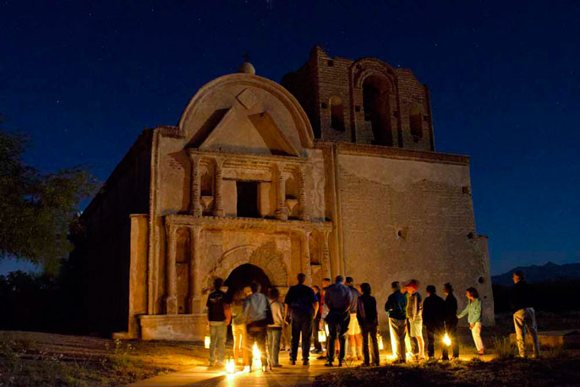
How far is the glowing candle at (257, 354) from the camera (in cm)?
900.8
